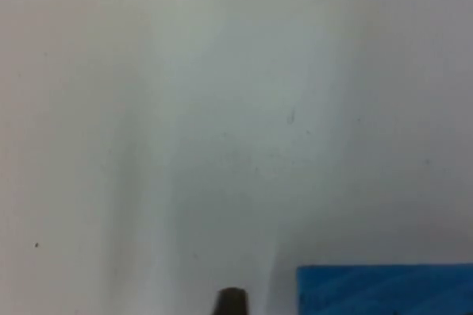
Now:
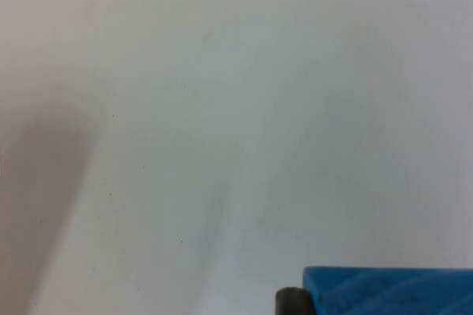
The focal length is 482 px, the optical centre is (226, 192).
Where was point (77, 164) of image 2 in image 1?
out of view
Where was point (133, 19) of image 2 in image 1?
out of view
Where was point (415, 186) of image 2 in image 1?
out of view
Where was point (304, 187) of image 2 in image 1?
[350, 41]
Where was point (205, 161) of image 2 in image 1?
[49, 5]
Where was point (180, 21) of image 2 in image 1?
out of view
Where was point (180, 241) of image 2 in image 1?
[22, 250]
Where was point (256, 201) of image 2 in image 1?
[213, 105]
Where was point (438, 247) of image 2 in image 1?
out of view
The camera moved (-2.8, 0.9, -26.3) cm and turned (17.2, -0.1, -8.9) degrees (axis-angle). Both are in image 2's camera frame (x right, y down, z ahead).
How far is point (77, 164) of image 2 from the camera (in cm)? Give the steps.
Match in image 1: out of view, so can't triangulate
Estimated depth ~ 42.7 cm
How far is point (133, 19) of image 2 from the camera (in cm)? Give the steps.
Match in image 1: out of view, so can't triangulate
Estimated depth ~ 46.3 cm
